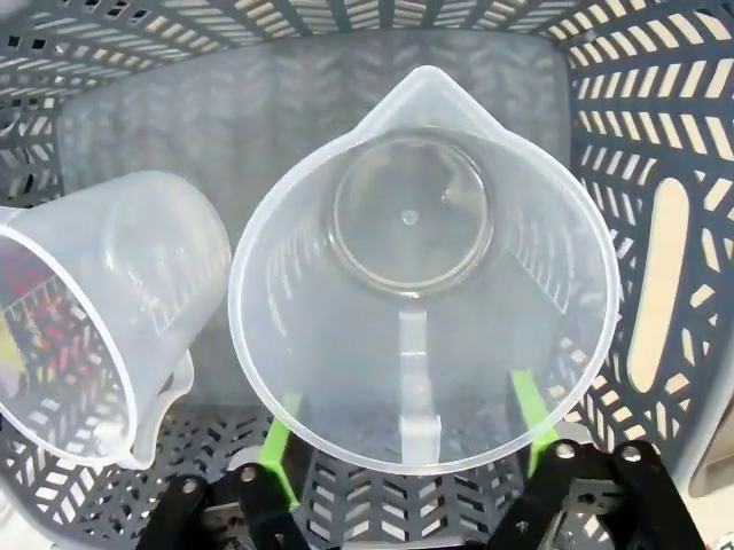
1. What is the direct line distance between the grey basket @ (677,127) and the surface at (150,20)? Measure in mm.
174 millimeters
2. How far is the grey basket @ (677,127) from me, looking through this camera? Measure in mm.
103 millimeters
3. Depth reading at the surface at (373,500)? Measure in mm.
180 millimeters
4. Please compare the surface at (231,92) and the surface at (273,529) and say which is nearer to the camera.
The surface at (273,529)
